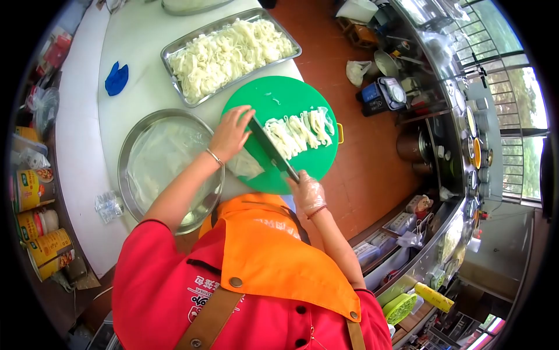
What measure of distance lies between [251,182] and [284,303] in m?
0.420

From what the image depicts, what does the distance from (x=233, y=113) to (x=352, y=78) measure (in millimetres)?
1583

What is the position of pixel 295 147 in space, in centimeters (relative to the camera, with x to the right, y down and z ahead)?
(4.6, -9.6, 58.1)

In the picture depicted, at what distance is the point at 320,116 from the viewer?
60.5 centimetres

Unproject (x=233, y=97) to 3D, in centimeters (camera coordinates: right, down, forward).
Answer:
(-16.1, -26.6, 54.4)

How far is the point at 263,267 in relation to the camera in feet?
0.647

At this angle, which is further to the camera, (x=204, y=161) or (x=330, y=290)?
(x=204, y=161)

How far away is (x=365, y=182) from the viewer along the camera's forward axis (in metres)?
1.585

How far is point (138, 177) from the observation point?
0.504 metres

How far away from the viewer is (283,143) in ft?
1.858

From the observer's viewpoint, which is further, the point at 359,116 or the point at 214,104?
the point at 359,116

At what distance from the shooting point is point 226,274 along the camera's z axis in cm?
17.1

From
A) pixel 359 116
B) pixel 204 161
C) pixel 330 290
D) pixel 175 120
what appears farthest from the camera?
pixel 359 116

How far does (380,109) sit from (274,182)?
1.332 metres

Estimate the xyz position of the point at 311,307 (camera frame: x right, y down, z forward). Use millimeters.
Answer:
(38, 166, 181)

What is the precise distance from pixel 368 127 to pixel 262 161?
1388 mm

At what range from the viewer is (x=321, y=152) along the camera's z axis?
23.98 inches

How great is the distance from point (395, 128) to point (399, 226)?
3.257 feet

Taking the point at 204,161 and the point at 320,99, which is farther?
the point at 320,99

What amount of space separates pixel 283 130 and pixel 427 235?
1.627 meters

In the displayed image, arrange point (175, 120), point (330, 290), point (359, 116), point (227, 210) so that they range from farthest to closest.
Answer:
1. point (359, 116)
2. point (175, 120)
3. point (227, 210)
4. point (330, 290)

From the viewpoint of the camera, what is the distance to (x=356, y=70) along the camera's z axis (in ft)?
4.685

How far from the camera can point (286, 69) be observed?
0.601 meters
